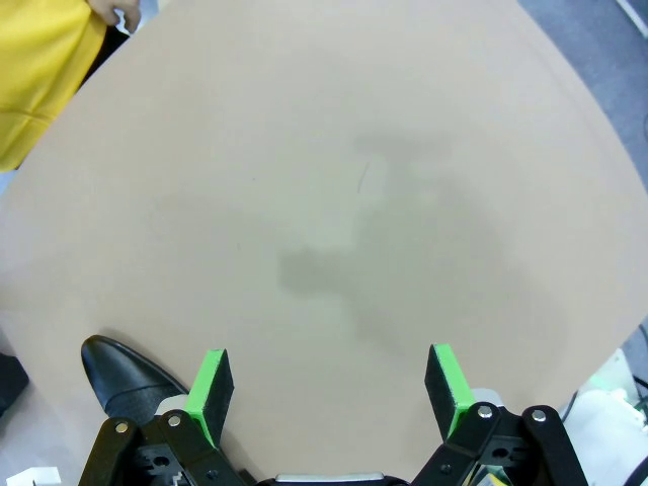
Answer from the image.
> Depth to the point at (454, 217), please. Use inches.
12.0 in.
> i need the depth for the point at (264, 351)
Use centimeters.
32.2 cm.
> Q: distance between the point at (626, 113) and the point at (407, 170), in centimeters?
155.2 cm.
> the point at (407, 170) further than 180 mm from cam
Yes.
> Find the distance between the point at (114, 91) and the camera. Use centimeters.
31.2 cm.
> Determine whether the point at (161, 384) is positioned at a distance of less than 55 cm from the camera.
Yes.
